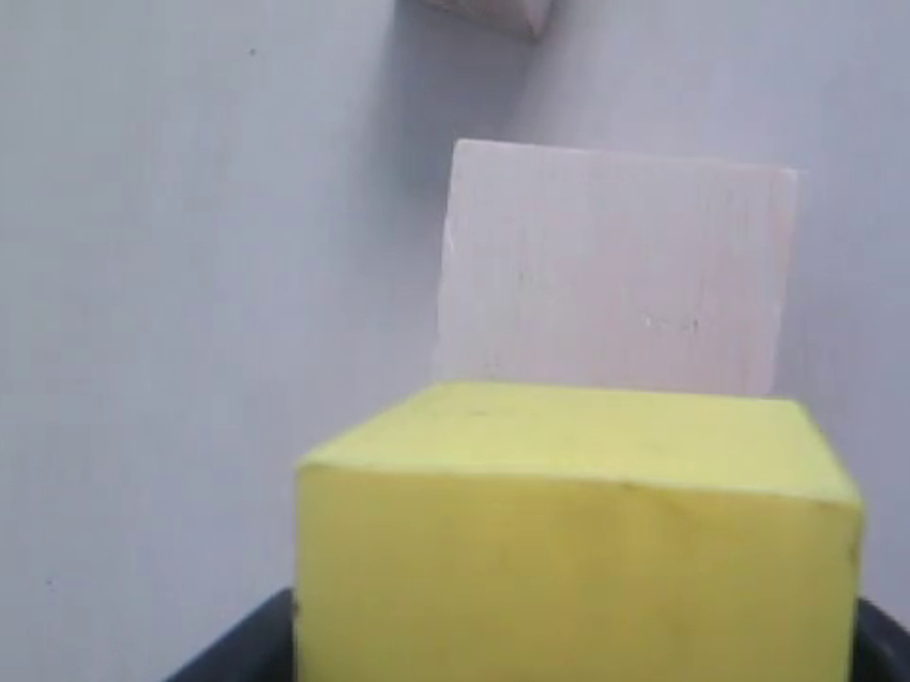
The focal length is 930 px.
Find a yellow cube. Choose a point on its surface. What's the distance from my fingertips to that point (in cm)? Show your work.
Where the fingertips would meet: pixel (585, 660), depth ~ 12.0 cm
Yellow cube: pixel (579, 597), depth ~ 8.7 cm
Ahead = object depth - fingertip depth = 8.7 - 12.0 = -3.3 cm
Right of the fingertips ~ -0.1 cm
Down from the fingertips ~ -1.5 cm
Total distance = sqrt(ahead**2 + right**2 + down**2) = sqrt((-3.3)**2 + (-0.1)**2 + (-1.5)**2) = 3.6 cm
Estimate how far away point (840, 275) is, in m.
0.283
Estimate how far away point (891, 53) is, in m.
0.279
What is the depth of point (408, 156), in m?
0.295
